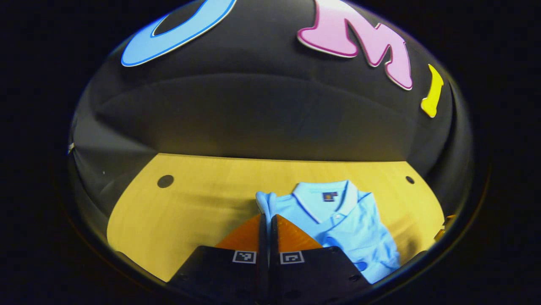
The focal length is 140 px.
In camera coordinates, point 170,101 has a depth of 20.1 centimeters.
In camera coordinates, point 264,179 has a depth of 30.6 centimeters.
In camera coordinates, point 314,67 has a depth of 17.2 centimeters.
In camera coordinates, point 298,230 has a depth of 9.8 centimeters.
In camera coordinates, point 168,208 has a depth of 19.9 centimeters.
